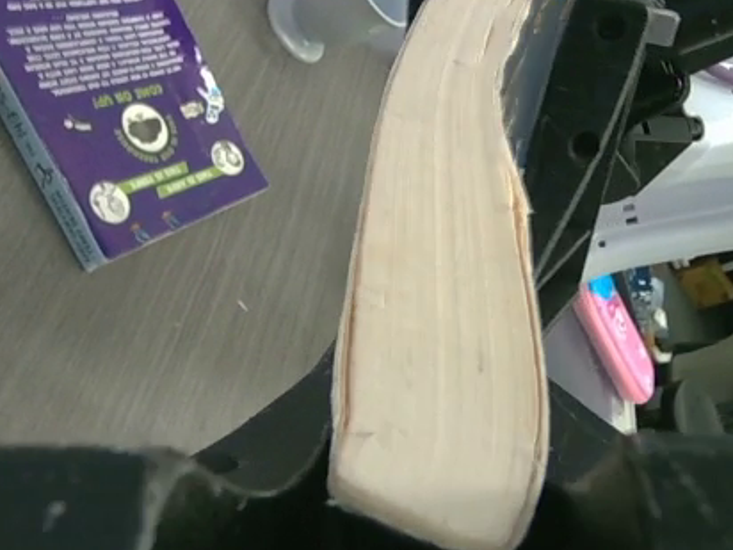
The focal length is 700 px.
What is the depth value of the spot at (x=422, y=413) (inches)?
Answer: 2.5 in
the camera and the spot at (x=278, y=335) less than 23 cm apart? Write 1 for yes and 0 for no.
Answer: 0
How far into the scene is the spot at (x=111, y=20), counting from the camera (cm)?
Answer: 41.6 cm
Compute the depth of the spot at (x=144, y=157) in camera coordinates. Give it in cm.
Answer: 41.0 cm
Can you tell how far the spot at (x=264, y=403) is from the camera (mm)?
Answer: 460 mm
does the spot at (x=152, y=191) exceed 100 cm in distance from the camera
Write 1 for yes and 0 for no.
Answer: 0
